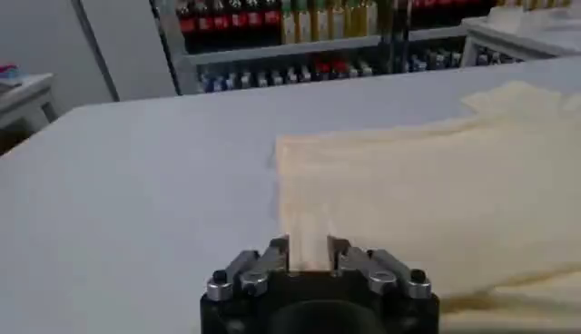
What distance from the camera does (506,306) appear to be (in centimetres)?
22.0

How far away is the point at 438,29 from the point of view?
1288mm

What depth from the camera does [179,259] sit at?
285mm

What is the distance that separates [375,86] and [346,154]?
10.83 inches

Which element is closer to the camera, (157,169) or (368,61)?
(157,169)

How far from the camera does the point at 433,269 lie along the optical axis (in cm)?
25.1

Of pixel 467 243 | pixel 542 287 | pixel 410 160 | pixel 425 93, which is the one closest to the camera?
pixel 542 287

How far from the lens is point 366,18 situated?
1296 mm

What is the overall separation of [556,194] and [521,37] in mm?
818

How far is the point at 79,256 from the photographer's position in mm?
298

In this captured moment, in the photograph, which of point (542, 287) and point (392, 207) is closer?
point (542, 287)

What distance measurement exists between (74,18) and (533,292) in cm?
226.2

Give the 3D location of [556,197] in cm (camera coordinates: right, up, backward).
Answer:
(27.7, -2.8, -31.0)

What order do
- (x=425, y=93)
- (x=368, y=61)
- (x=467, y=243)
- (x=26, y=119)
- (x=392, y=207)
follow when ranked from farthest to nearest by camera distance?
(x=26, y=119), (x=368, y=61), (x=425, y=93), (x=392, y=207), (x=467, y=243)

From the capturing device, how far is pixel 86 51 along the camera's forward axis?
1.791 meters

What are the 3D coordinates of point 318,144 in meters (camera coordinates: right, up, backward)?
(0.039, 0.038, -0.439)

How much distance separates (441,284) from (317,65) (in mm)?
1333

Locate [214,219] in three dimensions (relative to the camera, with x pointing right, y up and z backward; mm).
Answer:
(-84, -53, -328)

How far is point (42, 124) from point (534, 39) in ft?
8.681

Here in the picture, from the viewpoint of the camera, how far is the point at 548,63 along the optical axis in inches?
25.39

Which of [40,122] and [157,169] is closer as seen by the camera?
[157,169]

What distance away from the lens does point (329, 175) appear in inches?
14.78

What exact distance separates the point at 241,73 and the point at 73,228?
1264 mm
